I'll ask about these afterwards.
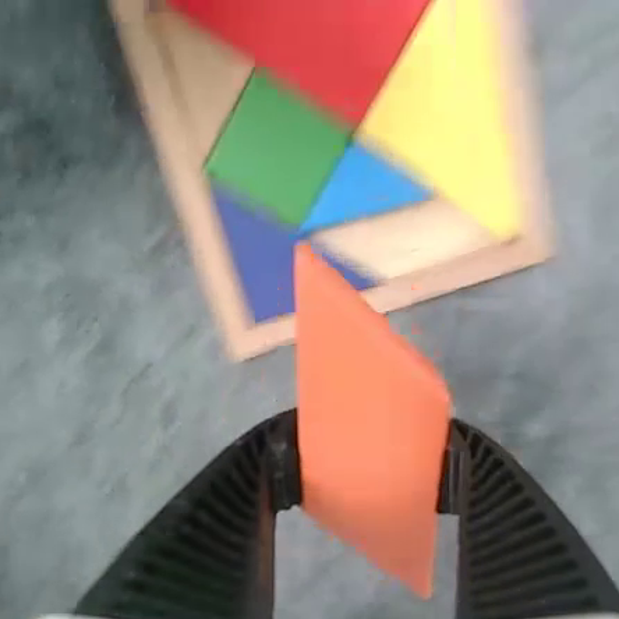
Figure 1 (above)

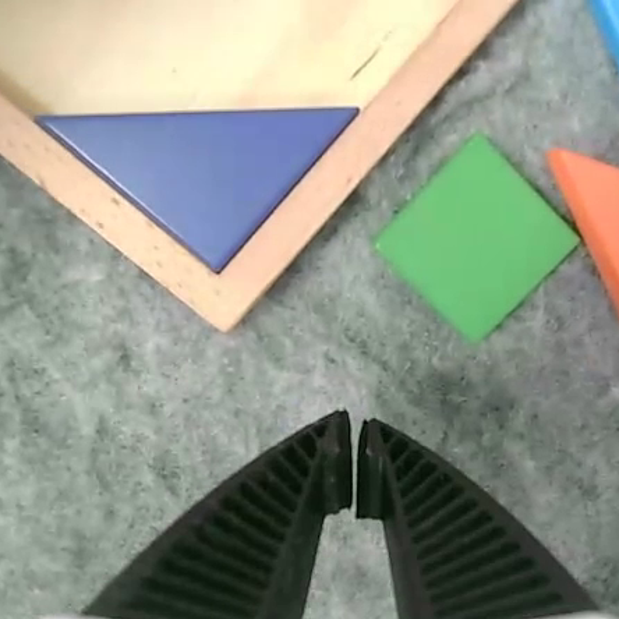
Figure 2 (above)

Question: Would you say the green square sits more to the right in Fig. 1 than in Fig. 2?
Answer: no

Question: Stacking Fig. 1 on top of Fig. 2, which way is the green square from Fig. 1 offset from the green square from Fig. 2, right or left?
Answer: left

